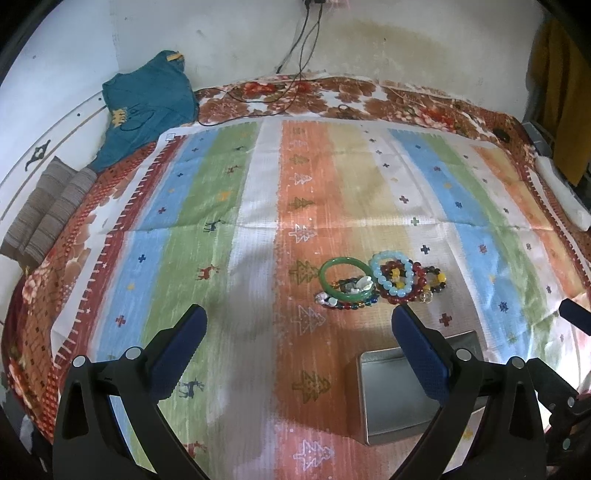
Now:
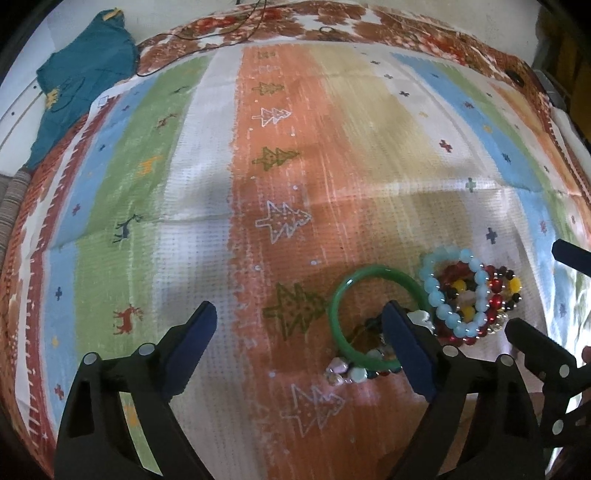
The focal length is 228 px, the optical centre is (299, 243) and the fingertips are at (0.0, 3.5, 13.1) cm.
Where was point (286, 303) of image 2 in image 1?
[300, 268]
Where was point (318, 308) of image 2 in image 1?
[316, 273]
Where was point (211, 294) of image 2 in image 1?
[263, 261]
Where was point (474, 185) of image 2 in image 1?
[417, 222]
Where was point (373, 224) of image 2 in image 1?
[349, 239]
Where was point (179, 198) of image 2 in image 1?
[247, 216]
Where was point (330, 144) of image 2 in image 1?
[331, 198]
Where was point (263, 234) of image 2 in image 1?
[292, 238]
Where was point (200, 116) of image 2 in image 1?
[257, 172]
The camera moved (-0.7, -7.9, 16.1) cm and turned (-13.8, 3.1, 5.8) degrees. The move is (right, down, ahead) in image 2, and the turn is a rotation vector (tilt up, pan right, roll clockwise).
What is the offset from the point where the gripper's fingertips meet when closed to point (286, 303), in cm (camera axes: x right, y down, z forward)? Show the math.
In image 1: (300, 268)
Lens distortion: small
Corrected for the turn = (300, 268) rotated by (13.8, -3.1, -5.8) degrees = (287, 213)
Disparity in y = 213 - 303 = -90 px
Pixels from centre = 213 - 243 = -30 px
Depth = (focal length * move down - pixels from centre * move ahead) / disparity = (228 * (-7.9) - (-30) * 16.1) / (-90) = (-1801.2 - (-483)) / (-90) = -1318.2 / (-90) = 14.6 cm
Right of the camera = (x - centre x) * depth / focal length = (286 - 299) * 14.6 / 228 = -0.8 cm
Down from the camera = (y - centre y) * depth / focal length = (303 - 243) * 14.6 / 228 = 3.8 cm
From the fingertips = (right, down, depth) - fingertips = (-0.8, 3.8, 14.6) - (0.0, 3.5, 13.1) = (-0.8, 0.3, 1.5) cm
Is that point where the fingertips would close? maybe
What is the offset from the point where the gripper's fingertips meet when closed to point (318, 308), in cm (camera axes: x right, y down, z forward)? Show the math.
In image 1: (316, 273)
Lens distortion: small
Corrected for the turn = (316, 273) rotated by (13.8, -3.1, -5.8) degrees = (304, 217)
Disparity in y = 217 - 308 = -91 px
Pixels from centre = 217 - 243 = -26 px
Depth = (focal length * move down - pixels from centre * move ahead) / disparity = (228 * (-7.9) - (-26) * 16.1) / (-91) = (-1801.2 - (-418.6)) / (-91) = -1382.6 / (-91) = 15.2 cm
Right of the camera: about 1.3 cm
Down from the camera: about 4.5 cm
From the fingertips = (right, down, depth) - fingertips = (1.3, 4.5, 15.2) - (0.0, 3.5, 13.1) = (1.3, 1.0, 2.1) cm
Is that point where the fingertips would close? no
